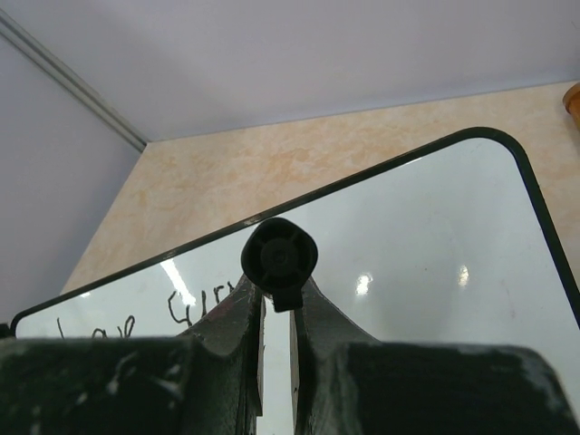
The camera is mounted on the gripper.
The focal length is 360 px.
(1) distance camera the spot at pixel <6, 164>
Solution: 668 mm
(2) distance camera the black marker near <281, 257>
Solution: 84 mm
(3) distance camera the spot at pixel <290, 258>
Solution: 84 mm
(4) distance camera the spot at pixel <404, 284>
Solution: 209 mm
(5) distance camera the spot at pixel <262, 87>
Solution: 606 mm
(6) distance camera the spot at pixel <366, 185>
Solution: 207 mm
(7) Tell me whether the spot at pixel <167, 260> is closer to the camera than the spot at pixel <32, 36>. Write 1 for yes and 0 for no.
Solution: 1
(8) How far do you reckon the spot at pixel <290, 258> is from the black marker near <281, 257>?
Solution: 2 mm
